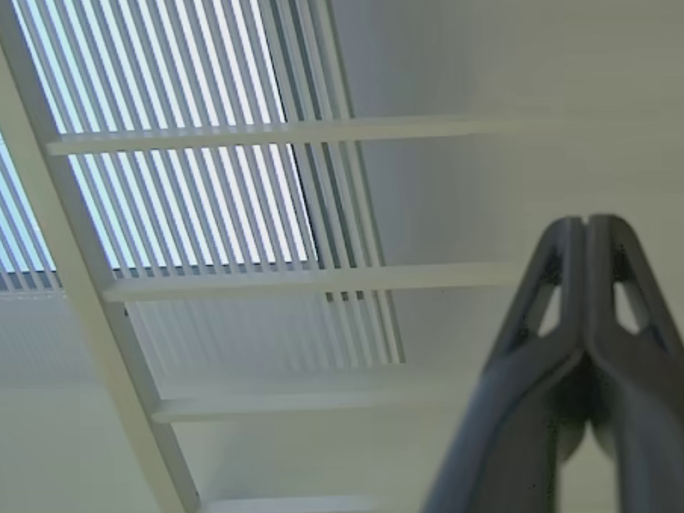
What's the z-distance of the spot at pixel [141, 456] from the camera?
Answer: Somewhere near 45.8 in.
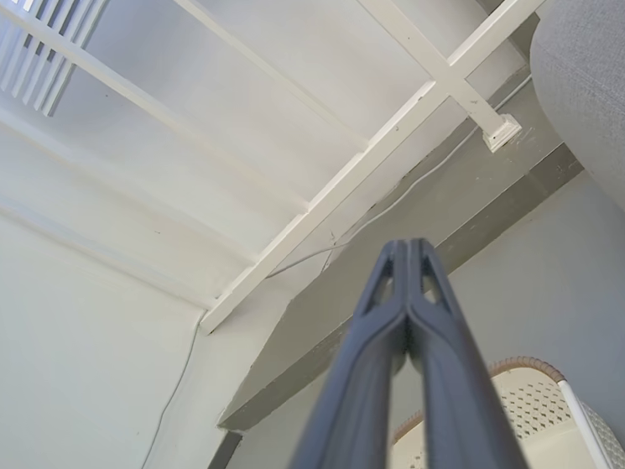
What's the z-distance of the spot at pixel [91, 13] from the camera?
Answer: Somewhere near 28.8 in.
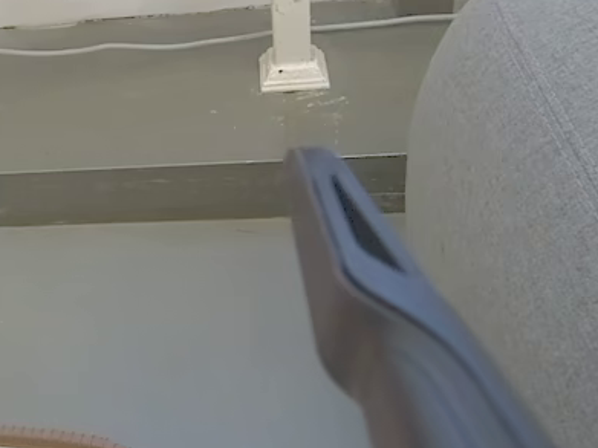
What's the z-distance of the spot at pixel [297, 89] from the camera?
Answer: Somewhere near 31.8 in.
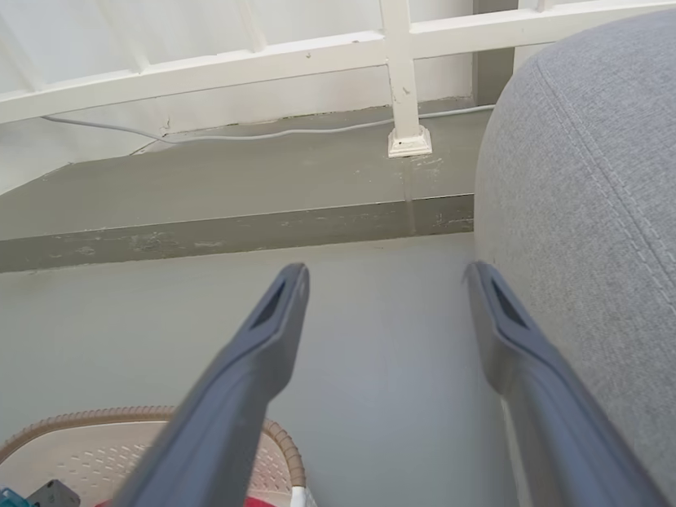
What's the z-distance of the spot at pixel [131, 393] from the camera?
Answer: Somewhere near 20.9 in.
